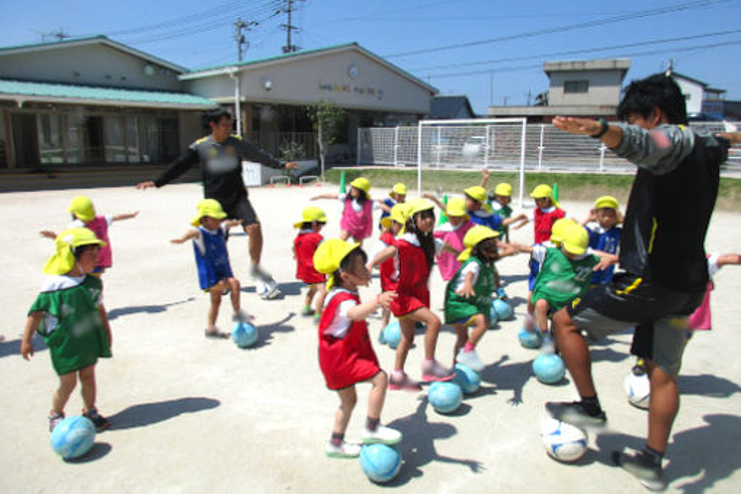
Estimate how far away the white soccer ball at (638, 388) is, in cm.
388.5
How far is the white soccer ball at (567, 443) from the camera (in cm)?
320.3
